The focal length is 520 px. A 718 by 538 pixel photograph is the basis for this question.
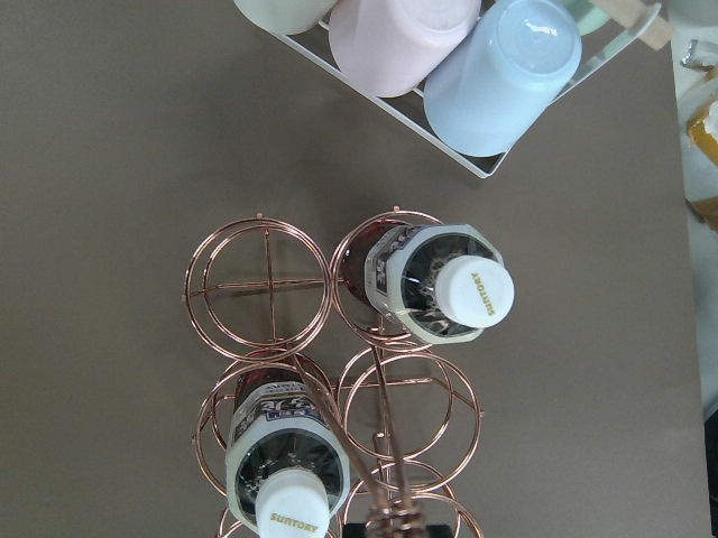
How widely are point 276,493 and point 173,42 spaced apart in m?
0.358

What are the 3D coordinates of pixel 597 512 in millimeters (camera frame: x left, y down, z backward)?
(-208, 210, -454)

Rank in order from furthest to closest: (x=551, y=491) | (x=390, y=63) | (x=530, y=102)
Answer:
(x=551, y=491) > (x=390, y=63) > (x=530, y=102)

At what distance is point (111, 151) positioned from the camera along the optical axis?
1.375 ft

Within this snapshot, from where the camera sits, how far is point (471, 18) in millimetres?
273

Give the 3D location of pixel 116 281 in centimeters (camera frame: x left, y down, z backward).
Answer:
(19.7, 0.8, -42.3)

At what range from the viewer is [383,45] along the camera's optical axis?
29.2 centimetres

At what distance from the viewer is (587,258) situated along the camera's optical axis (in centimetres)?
44.6

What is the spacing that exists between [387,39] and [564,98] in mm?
222

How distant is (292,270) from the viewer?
0.431 meters

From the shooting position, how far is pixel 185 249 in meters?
0.426

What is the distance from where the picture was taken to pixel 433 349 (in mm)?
440

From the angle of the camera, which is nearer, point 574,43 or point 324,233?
point 574,43

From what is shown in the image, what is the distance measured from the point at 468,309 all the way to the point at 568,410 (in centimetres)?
26.5

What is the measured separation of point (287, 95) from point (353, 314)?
18.7 cm

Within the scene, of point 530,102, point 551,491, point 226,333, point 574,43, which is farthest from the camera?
point 551,491

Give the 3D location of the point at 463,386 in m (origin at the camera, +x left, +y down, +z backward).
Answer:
(-0.088, 0.097, -0.443)

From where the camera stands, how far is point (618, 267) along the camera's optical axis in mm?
448

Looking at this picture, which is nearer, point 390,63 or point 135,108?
point 390,63

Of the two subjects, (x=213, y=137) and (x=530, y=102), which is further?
(x=213, y=137)

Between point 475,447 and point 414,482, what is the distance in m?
0.059

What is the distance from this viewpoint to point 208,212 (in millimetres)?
426

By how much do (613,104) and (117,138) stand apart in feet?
1.354
